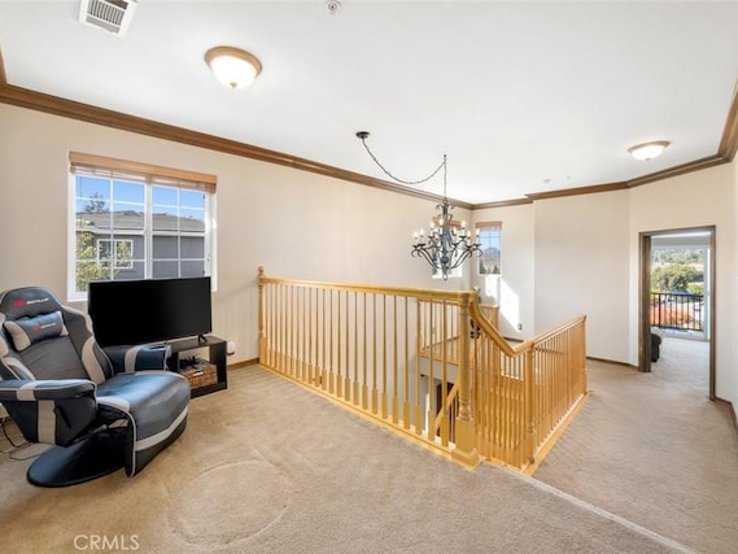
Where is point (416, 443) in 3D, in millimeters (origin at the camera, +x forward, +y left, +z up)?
(2350, -318, -1119)

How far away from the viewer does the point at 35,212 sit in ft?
8.59

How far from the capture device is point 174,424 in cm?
215

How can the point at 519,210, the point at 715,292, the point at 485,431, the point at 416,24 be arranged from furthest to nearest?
the point at 519,210 → the point at 715,292 → the point at 485,431 → the point at 416,24

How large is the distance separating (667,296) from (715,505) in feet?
24.7

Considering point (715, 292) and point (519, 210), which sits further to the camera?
point (519, 210)

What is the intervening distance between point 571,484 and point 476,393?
1214 mm

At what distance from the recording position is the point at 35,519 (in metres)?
1.58

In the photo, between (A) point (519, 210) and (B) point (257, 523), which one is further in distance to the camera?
(A) point (519, 210)

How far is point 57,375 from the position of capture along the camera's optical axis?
213cm

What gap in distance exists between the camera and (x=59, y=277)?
2.72m

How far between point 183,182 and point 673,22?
3.87m

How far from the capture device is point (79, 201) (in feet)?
9.53

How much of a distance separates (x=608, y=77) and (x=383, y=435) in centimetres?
298

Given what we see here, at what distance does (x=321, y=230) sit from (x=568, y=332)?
3.22m

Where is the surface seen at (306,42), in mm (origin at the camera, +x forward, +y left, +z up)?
(2062, 378, 1410)

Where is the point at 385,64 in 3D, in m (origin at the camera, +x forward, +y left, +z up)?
(2.31, -0.11, 1.42)

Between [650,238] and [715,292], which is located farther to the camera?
[650,238]

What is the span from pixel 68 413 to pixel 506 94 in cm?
351

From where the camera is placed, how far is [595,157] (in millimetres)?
4309

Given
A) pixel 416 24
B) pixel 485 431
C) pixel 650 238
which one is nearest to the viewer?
pixel 416 24

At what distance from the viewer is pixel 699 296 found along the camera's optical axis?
8004 millimetres

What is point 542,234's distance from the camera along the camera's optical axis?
6.35m
